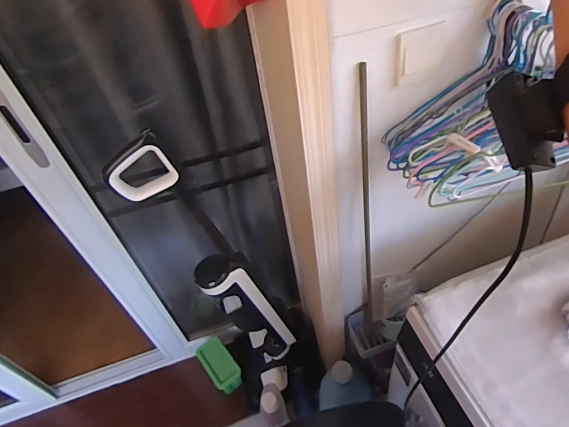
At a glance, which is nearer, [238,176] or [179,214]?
[238,176]

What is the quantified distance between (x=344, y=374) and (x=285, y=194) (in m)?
0.544

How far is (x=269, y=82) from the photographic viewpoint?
831 mm

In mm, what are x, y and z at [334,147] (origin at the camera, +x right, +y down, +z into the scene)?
(90, -118, 668)

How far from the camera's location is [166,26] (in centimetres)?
89.5

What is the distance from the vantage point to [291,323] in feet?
4.553

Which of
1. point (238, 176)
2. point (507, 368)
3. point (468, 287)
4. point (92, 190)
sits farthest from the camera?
point (238, 176)

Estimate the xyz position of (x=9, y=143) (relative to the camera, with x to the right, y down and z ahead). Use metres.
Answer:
(-0.538, -0.138, 0.781)

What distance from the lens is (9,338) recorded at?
1.705 metres

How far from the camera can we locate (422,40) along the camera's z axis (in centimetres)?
57.9

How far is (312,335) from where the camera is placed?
135.1 centimetres

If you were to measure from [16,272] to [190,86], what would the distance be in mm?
1522

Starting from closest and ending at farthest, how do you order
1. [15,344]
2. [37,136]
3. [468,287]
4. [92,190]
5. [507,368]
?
[507,368]
[468,287]
[37,136]
[92,190]
[15,344]

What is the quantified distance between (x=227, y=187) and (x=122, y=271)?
1.344 ft

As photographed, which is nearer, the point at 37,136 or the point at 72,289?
the point at 37,136

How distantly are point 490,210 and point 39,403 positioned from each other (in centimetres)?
165.3

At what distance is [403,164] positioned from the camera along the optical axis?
2.100 ft

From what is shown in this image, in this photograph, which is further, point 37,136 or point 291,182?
point 291,182

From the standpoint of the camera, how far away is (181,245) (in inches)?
57.68

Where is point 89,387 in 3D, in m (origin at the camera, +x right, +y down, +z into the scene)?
(-0.747, 0.670, 1.512)

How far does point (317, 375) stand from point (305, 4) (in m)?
1.146

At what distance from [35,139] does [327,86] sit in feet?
2.025

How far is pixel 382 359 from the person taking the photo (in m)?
1.116
